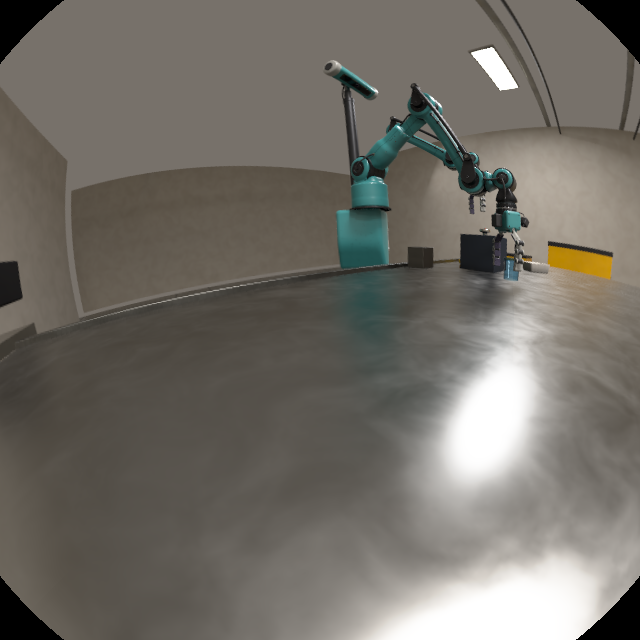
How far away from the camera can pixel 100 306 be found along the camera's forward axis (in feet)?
18.446

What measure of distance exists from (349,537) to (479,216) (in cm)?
674.7

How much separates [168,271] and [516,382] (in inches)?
330.64

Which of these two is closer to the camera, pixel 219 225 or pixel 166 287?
pixel 166 287

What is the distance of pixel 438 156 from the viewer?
87.8 cm

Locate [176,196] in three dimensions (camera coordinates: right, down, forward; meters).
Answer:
(-4.551, -3.917, 6.240)

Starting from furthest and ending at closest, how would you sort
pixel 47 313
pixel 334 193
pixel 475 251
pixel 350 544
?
pixel 334 193
pixel 47 313
pixel 475 251
pixel 350 544

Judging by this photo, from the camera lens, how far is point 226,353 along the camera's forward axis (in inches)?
9.10

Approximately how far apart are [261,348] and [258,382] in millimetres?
65

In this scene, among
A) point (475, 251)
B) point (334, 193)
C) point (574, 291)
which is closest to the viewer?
point (574, 291)

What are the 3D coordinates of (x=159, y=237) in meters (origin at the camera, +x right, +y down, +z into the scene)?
(-5.018, -2.579, 6.301)

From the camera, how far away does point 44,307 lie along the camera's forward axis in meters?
2.333

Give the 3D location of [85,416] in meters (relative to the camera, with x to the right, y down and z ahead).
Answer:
(-0.182, 0.075, 0.119)

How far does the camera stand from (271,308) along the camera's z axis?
1.271ft

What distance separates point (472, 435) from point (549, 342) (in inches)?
7.60

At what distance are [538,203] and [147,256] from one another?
34.611ft

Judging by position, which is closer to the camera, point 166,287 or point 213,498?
point 213,498

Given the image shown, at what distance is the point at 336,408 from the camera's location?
0.145 m

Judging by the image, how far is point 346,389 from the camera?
16.4 cm

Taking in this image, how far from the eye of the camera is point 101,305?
5638 millimetres

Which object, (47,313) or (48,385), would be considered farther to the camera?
(47,313)

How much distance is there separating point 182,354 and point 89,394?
11.0 cm

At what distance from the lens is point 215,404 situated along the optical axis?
15.1 cm
